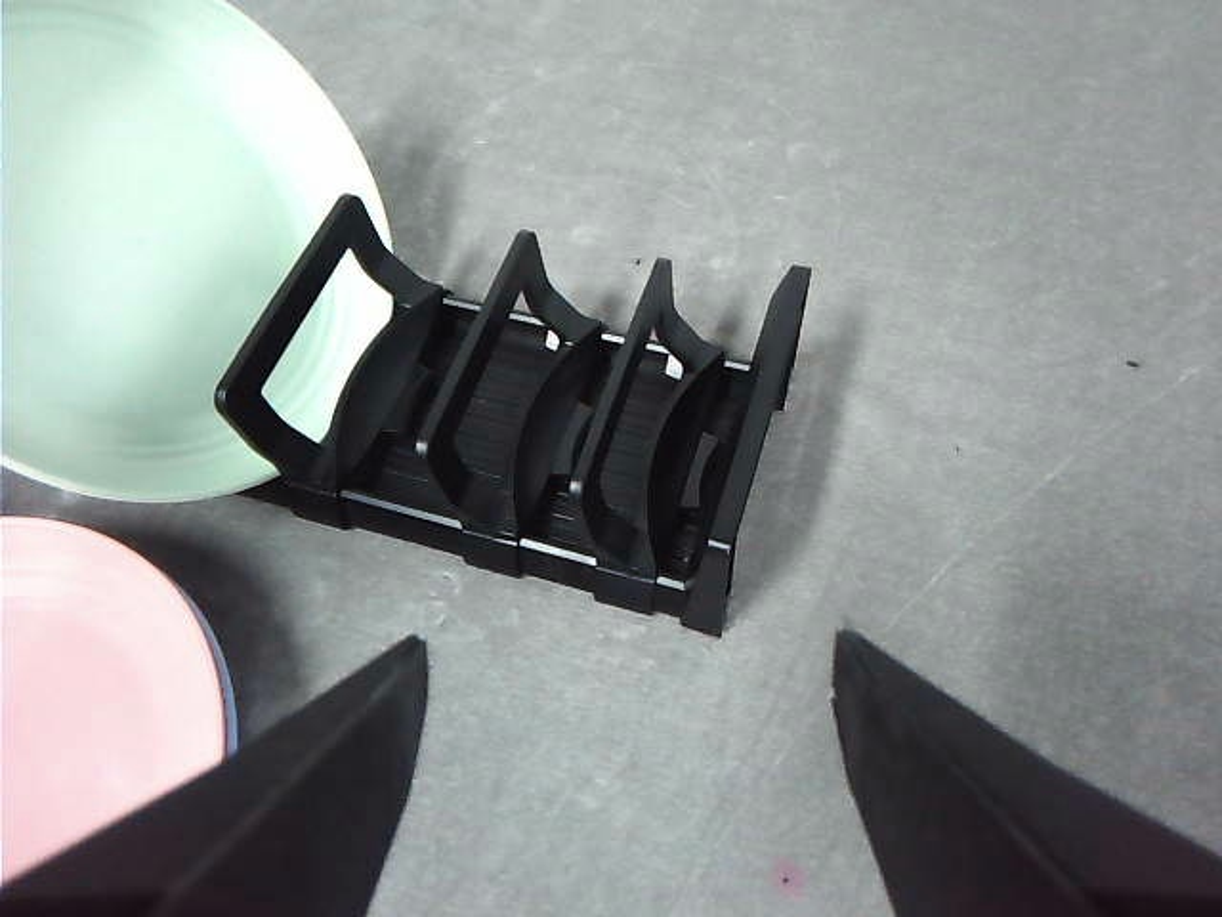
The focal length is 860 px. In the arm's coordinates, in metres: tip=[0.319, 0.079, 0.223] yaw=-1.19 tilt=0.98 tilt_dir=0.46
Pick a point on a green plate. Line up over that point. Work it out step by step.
Green plate: pixel (134, 230)
Going straight down, the gripper lands at: (690, 886)
Offset right in the image ≈ -0.203 m
Offset up in the image ≈ 0.215 m
Image right, in the arm's axes = (cos(yaw), sin(yaw)) = (cos(-1.19), sin(-1.19)) = (0.372, -0.928)
Image up, in the arm's axes = (-sin(yaw), cos(yaw)) = (0.928, 0.372)
Move = offset right · image right + offset up · image up = -0.203 · (0.372, -0.928) + 0.215 · (0.928, 0.372) = (0.124, 0.268) m
New position = tip + move = (0.319, 0.079) + (0.124, 0.268) = (0.443, 0.347) m
Distance to move = √(0.124² + 0.268²) = 0.295 m
Already lined up (within 0.02 m)? 0.295 ≥ 0.02, so no
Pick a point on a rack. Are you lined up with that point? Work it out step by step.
Rack: pixel (554, 423)
Going straight down, the gripper lands at: (690, 886)
Offset right in the image ≈ -0.049 m
Offset up in the image ≈ 0.168 m
Image right, in the arm's axes = (cos(yaw), sin(yaw)) = (cos(-1.19), sin(-1.19)) = (0.372, -0.928)
Image up, in the arm's axes = (-sin(yaw), cos(yaw)) = (0.928, 0.372)
Move = offset right · image right + offset up · image up = -0.049 · (0.372, -0.928) + 0.168 · (0.928, 0.372) = (0.138, 0.108) m
New position = tip + move = (0.319, 0.079) + (0.138, 0.108) = (0.457, 0.187) m
Distance to move = √(0.138² + 0.108²) = 0.175 m
Lined up (within 0.02 m)? 0.175 ≥ 0.02, so no
